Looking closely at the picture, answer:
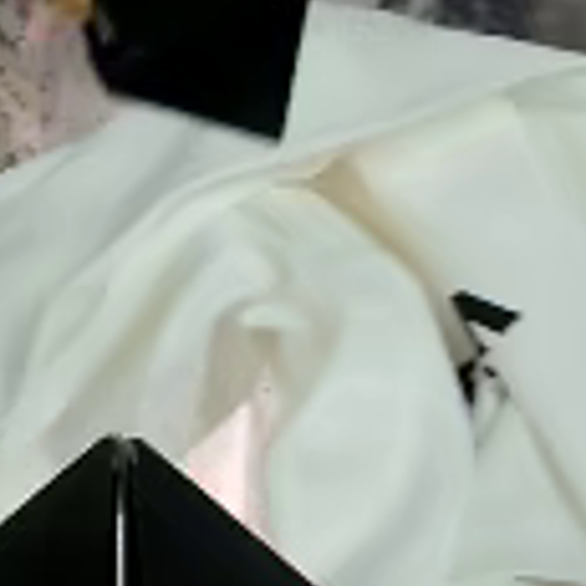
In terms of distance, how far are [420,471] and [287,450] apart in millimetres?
61

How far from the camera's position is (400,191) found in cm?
64.7

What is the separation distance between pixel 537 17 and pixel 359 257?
199 millimetres

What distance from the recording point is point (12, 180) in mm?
603

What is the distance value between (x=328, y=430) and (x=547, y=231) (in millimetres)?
173

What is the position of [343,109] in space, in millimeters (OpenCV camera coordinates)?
(27, -102, 669)

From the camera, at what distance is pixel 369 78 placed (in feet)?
2.242

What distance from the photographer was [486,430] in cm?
58.0

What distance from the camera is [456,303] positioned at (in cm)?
60.5

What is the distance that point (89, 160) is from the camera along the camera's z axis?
0.612 m

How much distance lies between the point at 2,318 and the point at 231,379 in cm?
11.4

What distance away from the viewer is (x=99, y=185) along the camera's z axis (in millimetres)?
603

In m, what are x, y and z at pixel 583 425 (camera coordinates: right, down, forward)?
(0.136, 0.064, 0.580)

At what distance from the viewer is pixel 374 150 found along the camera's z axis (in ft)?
2.162

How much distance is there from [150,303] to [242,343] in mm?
50

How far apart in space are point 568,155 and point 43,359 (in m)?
0.313

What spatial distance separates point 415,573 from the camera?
0.528 metres

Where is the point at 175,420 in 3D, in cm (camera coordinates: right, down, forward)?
(-5.4, 5.9, 54.1)
